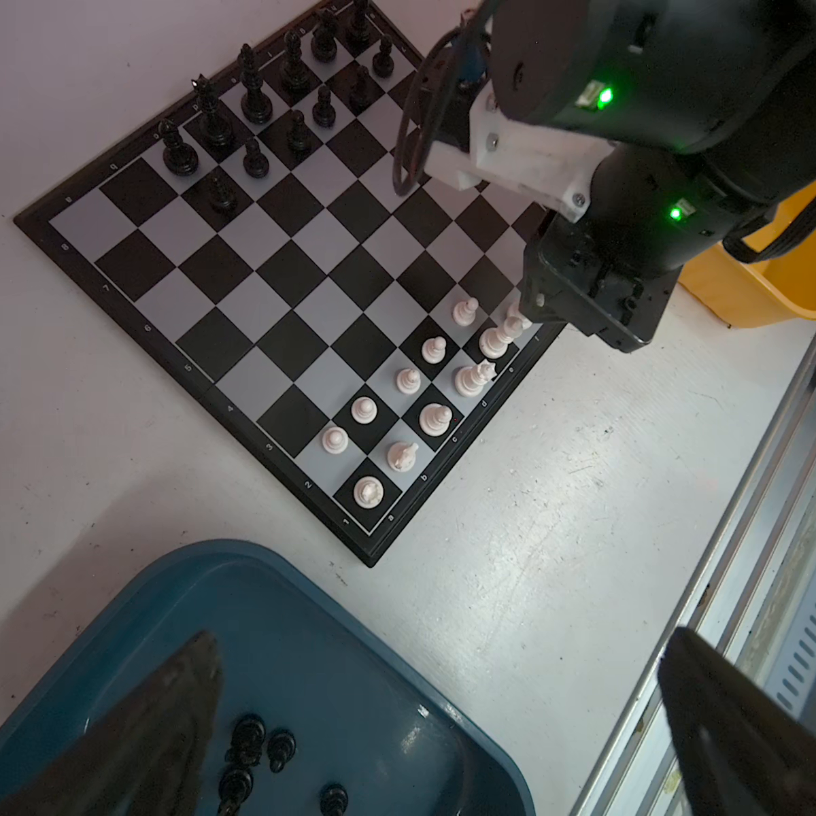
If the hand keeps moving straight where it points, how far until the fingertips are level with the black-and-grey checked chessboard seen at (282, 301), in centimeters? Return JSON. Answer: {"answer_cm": 22.9}
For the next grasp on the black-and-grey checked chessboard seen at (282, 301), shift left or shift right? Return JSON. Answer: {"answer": "left"}
